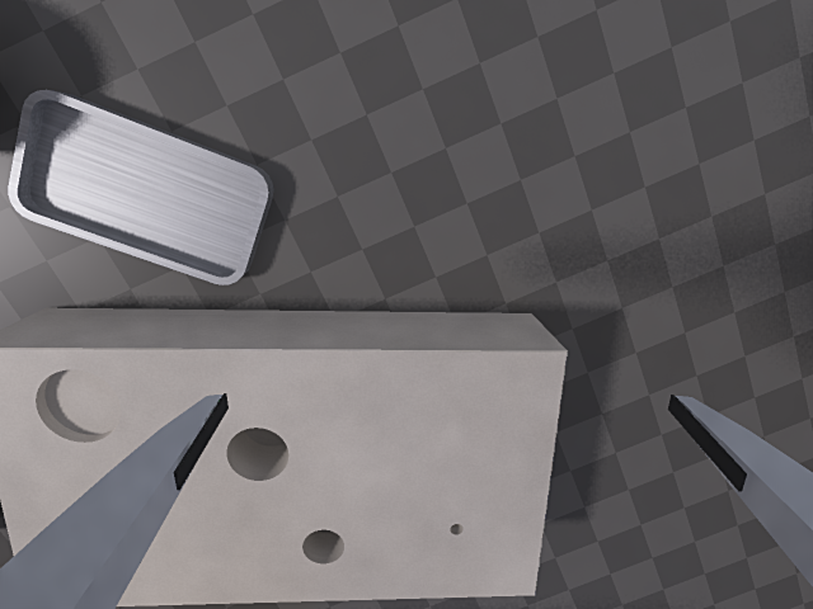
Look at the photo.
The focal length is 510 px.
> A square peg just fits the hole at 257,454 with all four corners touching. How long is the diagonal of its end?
2.4 cm
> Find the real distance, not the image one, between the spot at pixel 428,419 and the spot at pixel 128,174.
15.6 cm
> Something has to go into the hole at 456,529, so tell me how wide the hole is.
0.6 cm
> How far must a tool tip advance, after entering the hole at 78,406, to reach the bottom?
0.5 cm
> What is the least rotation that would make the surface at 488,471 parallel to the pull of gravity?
90 deg
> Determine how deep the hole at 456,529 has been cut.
0.4 cm
